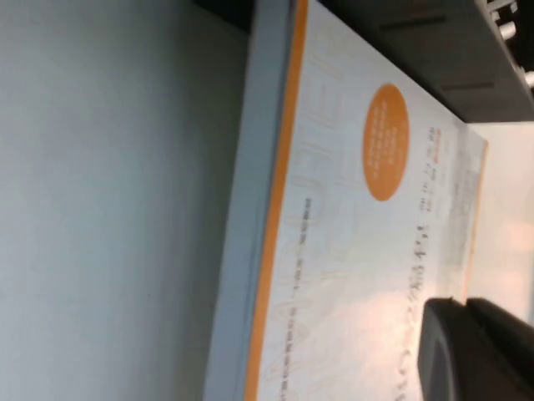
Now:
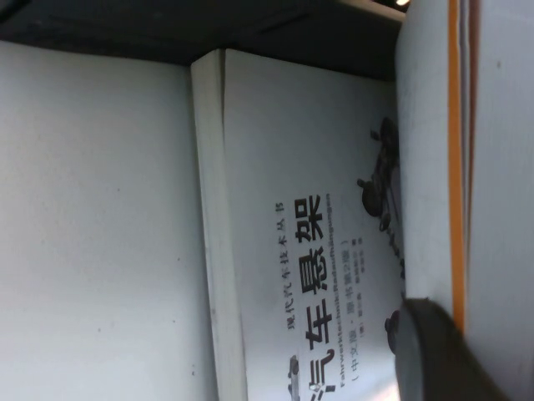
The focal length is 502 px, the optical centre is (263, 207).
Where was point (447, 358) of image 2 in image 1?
on the gripper
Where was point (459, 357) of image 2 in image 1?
on the gripper
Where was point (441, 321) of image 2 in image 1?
on the gripper
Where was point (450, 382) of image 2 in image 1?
on the gripper
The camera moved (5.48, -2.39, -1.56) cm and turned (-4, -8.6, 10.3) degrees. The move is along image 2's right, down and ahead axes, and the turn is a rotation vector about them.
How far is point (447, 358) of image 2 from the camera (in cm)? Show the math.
Match in image 1: it moves with the camera, so can't triangulate
Depth ≈ 8.4 cm
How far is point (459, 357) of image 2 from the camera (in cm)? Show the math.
Match in image 1: it moves with the camera, so can't triangulate
Depth ≈ 8.5 cm
